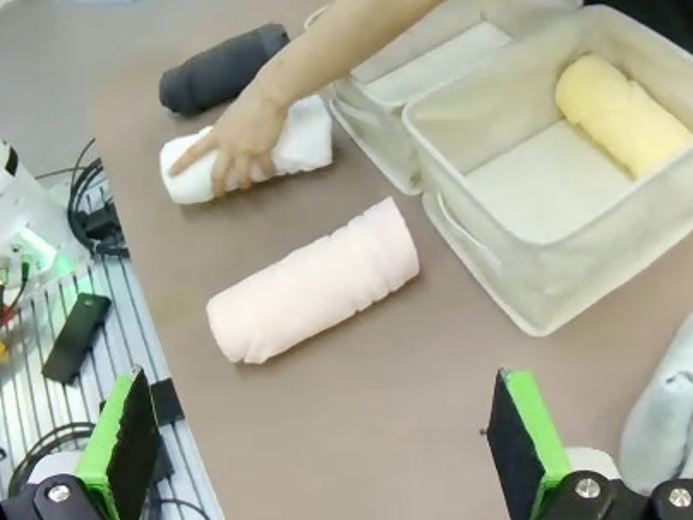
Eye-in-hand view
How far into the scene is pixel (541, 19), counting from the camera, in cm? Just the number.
72.3
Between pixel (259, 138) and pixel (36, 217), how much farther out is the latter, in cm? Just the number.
26.9
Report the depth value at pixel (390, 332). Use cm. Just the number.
62.2
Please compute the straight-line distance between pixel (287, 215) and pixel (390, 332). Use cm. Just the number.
20.8
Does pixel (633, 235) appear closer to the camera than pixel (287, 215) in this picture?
yes
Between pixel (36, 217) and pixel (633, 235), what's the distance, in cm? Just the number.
87.9
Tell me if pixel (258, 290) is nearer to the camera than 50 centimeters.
no
